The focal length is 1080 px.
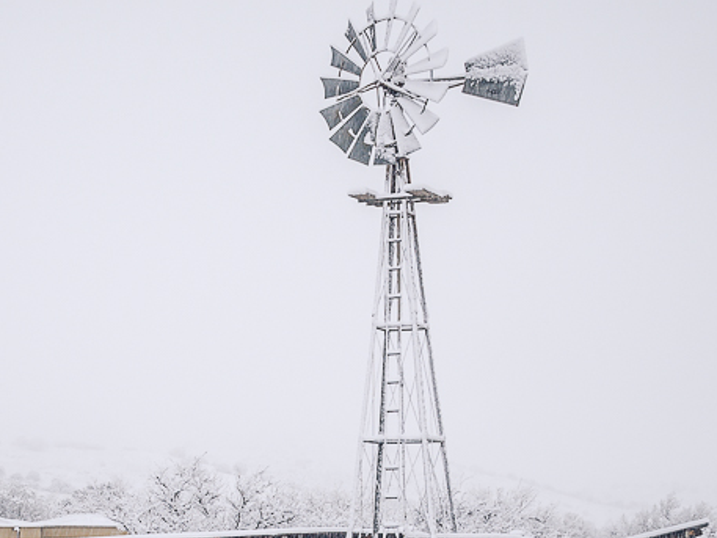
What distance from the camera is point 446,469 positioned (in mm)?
20378

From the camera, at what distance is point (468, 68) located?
21277 millimetres

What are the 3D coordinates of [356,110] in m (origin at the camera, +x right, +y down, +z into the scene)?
(-0.08, -3.13, 21.79)

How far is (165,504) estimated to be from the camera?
5182cm

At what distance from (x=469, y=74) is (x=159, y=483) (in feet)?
122

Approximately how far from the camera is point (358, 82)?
22.0 metres

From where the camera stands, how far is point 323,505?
6360 cm

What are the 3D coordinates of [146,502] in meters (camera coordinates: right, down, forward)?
(-11.22, 12.37, 55.75)

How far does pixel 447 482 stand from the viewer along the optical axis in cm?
2021

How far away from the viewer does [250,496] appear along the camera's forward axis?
5129 centimetres

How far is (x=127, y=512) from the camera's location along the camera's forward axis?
203ft

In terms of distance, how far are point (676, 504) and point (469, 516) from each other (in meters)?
18.0

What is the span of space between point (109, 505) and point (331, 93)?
48205 mm

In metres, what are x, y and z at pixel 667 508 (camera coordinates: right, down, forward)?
(17.71, 13.94, 64.19)

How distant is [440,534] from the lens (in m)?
19.5

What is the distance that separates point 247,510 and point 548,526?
18.4 meters
